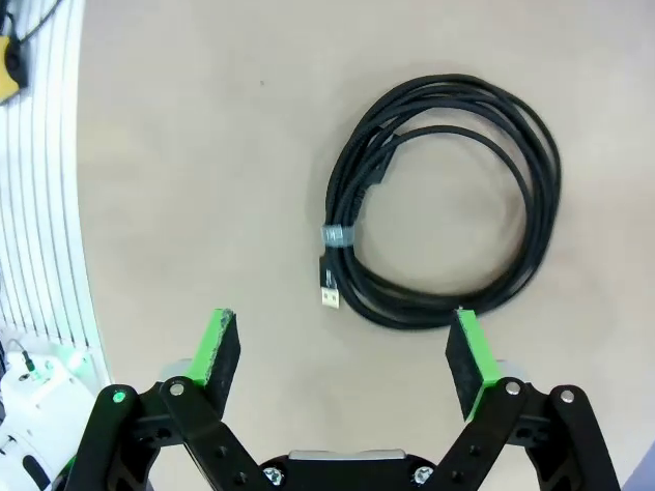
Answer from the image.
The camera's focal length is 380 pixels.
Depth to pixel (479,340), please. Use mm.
approximately 118 mm

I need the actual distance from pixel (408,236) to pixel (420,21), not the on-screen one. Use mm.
approximately 131 mm

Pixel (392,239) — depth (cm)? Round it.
approximately 23 cm

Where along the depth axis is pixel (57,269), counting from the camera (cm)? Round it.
approximately 42 cm

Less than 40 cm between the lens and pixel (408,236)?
yes

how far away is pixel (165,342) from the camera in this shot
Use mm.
approximately 264 mm

